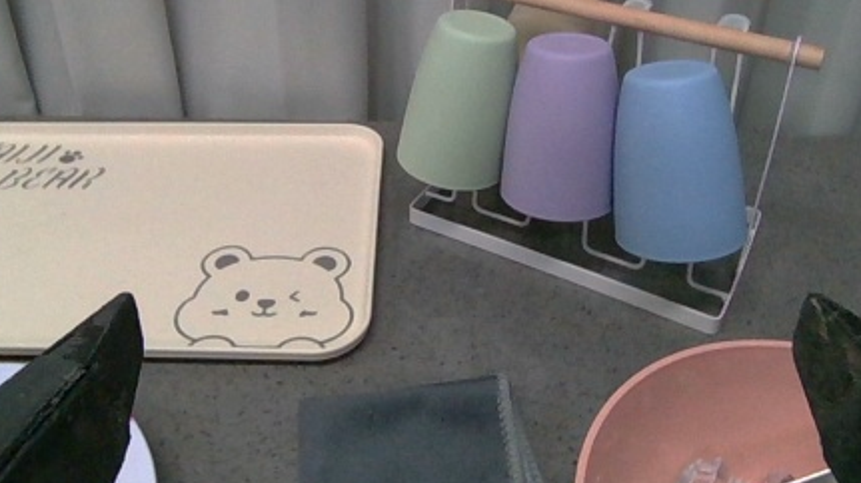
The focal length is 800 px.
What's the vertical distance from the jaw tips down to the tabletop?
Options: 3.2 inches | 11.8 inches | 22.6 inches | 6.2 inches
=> 11.8 inches
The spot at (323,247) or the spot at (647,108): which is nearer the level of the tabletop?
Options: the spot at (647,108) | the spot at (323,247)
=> the spot at (323,247)
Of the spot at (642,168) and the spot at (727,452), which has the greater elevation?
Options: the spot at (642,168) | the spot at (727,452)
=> the spot at (642,168)
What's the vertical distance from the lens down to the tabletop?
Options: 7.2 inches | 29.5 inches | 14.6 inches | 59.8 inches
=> 14.6 inches
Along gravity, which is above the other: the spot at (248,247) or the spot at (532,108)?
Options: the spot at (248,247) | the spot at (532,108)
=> the spot at (532,108)
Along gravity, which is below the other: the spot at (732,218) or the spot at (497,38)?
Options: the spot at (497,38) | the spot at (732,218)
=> the spot at (732,218)
